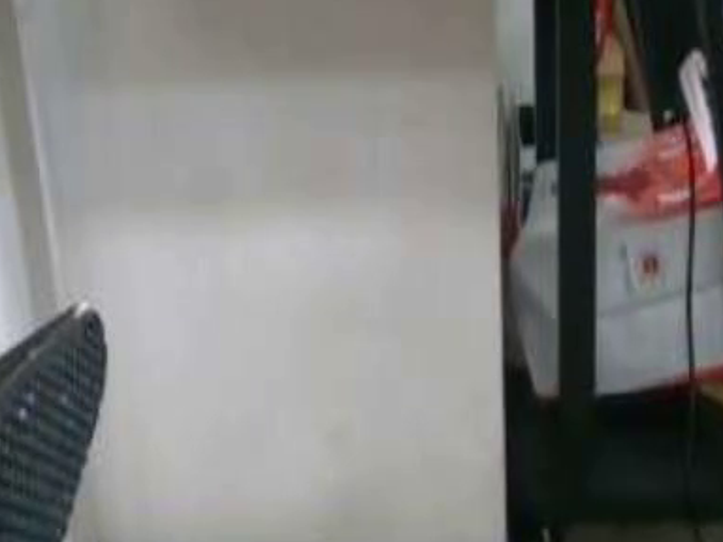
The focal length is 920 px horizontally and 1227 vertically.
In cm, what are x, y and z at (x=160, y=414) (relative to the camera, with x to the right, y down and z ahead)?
(-19.9, 10.9, 94.4)

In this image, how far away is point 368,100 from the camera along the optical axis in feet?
2.75

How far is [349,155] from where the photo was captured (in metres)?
0.85

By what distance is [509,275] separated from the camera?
1.10m

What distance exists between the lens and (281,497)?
954 mm

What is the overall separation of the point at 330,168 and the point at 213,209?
11.7 cm

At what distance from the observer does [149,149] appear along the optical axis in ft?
2.86

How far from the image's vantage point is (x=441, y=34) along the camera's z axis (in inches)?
32.12

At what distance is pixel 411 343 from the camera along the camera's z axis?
0.89 metres

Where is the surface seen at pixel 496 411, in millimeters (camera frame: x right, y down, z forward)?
(134, 103, 904)

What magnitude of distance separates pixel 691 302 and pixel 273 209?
472 mm

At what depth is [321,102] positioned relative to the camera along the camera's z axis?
0.84 metres

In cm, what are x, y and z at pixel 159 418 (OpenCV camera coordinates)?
(-20.2, 11.2, 94.6)

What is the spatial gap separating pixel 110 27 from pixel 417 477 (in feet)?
1.44

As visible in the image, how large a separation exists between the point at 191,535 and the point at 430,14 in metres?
0.48

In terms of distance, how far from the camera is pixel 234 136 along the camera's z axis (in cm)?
86.0

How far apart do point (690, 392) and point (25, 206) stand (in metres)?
0.73

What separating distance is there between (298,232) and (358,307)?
8.0 cm
